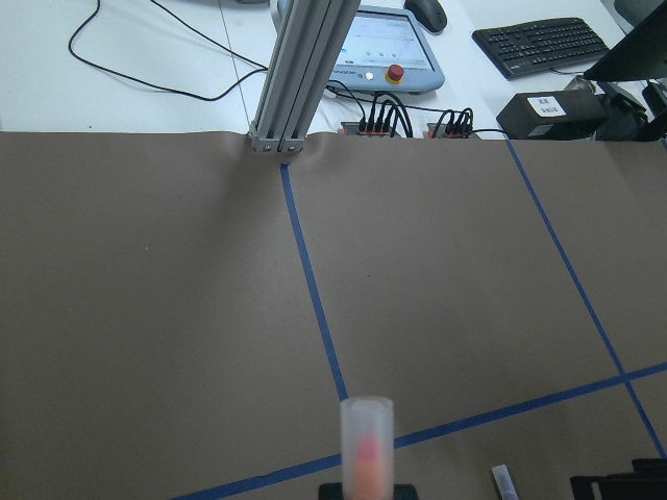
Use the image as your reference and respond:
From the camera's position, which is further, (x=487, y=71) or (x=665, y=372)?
(x=487, y=71)

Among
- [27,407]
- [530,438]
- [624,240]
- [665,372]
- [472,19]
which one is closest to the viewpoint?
[27,407]

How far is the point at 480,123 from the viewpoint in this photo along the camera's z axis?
0.968 metres

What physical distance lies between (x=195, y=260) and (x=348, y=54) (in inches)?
22.06

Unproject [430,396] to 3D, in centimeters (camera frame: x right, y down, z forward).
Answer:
(10.7, 15.9, 53.3)

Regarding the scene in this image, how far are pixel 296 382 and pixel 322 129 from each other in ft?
1.554

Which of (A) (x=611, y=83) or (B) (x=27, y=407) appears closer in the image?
(B) (x=27, y=407)

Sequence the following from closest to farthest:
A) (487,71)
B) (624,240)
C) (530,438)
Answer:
1. (530,438)
2. (624,240)
3. (487,71)

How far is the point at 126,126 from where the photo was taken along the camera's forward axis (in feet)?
2.294

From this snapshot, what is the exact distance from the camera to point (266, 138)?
0.595 meters

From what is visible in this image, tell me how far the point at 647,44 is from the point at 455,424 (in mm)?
793

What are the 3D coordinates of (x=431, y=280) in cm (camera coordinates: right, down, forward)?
(12.4, 3.6, 60.9)

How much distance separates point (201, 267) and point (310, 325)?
0.132 m

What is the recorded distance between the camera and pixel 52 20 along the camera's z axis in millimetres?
748

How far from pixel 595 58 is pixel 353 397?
1183 mm

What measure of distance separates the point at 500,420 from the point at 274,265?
31.0cm

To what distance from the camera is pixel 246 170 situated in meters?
0.597

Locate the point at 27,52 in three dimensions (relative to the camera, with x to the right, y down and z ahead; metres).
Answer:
(-0.448, -0.293, 0.705)

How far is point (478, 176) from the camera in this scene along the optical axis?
0.733m

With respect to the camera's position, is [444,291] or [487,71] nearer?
[444,291]

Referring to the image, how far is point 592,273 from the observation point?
2.339ft

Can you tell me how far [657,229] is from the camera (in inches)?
32.14

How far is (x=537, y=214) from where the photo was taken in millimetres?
735
